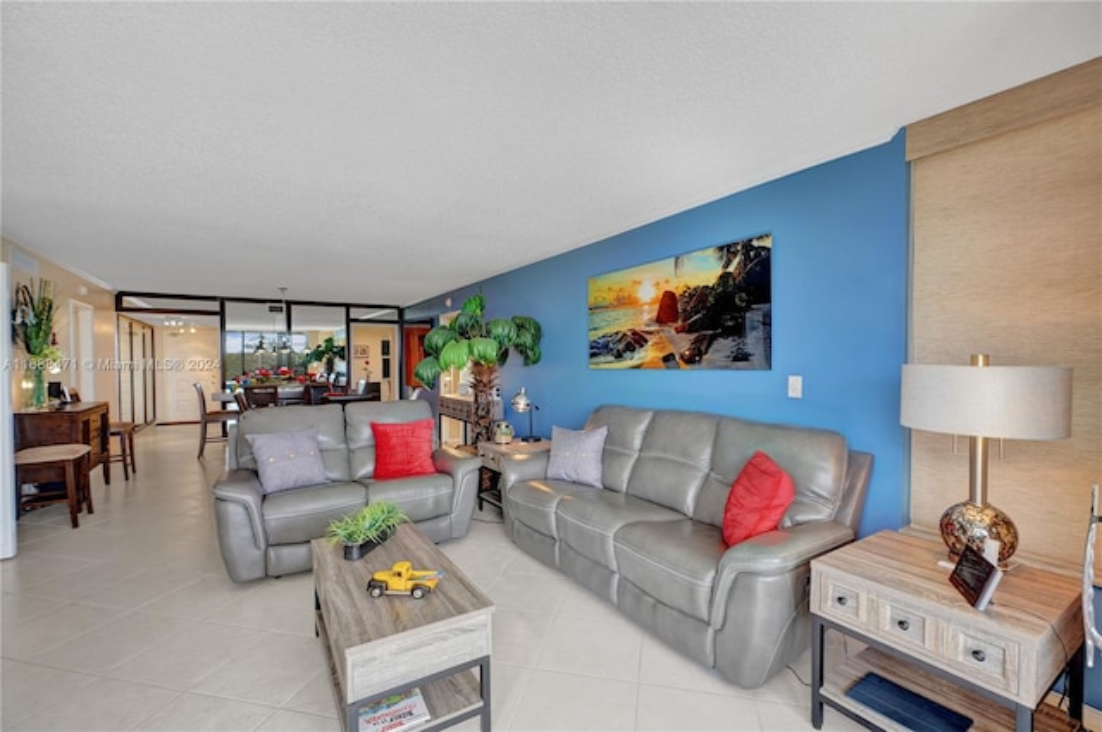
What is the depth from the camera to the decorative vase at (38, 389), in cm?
437.5
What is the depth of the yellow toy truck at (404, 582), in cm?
182.5
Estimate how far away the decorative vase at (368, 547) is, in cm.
216.2
